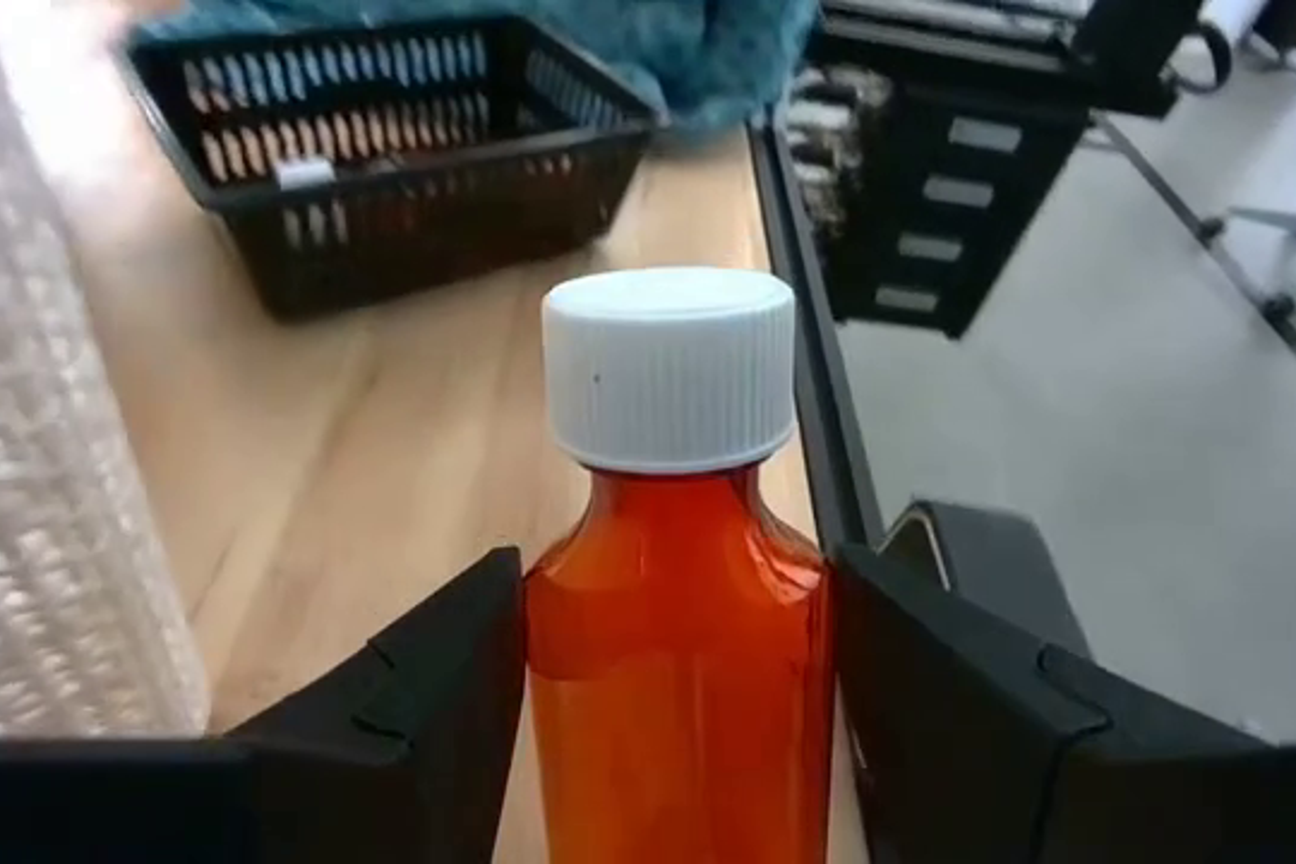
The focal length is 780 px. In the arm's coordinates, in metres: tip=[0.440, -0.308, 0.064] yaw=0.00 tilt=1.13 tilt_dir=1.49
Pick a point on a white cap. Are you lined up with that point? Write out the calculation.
White cap: pixel (668, 361)
Spot straight below the gripper: (686, 574)
Gap right in the image ≈ -0.010 m
Gap up in the image ≈ 0.004 m
Image right, in the arm's axes = (cos(yaw), sin(yaw)) = (cos(0.00), sin(0.00)) = (1.000, 0.000)
Image up, in the arm's axes = (-sin(yaw), cos(yaw)) = (0.000, 1.000)
Move = gap right * image right + gap up * image up = -0.010 * (1.000, 0.000) + 0.004 * (0.000, 1.000) = (-0.010, 0.004) m
New position = tip + move = (0.440, -0.308) + (-0.010, 0.004) = (0.430, -0.304) m
Length of the move = sqrt((-0.010)^2 + 0.004^2) = 0.011 m
Lined up (within 0.02 m)? 0.011 < 0.02, so yes
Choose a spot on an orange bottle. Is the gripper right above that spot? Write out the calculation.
Orange bottle: pixel (680, 673)
Spot straight below the gripper: (686, 574)
Gap right in the image ≈ -0.003 m
Gap up in the image ≈ -0.018 m
Image right, in the arm's axes = (cos(yaw), sin(yaw)) = (cos(0.00), sin(0.00)) = (1.000, 0.000)
Image up, in the arm's axes = (-sin(yaw), cos(yaw)) = (0.000, 1.000)
Move = gap right * image right + gap up * image up = -0.003 * (1.000, 0.000) + (-0.018) * (0.000, 1.000) = (-0.003, -0.018) m
New position = tip + move = (0.440, -0.308) + (-0.003, -0.018) = (0.437, -0.326) m
Length of the move = sqrt((-0.003)^2 + (-0.018)^2) = 0.018 m
Lined up (within 0.02 m)? 0.018 < 0.02, so yes
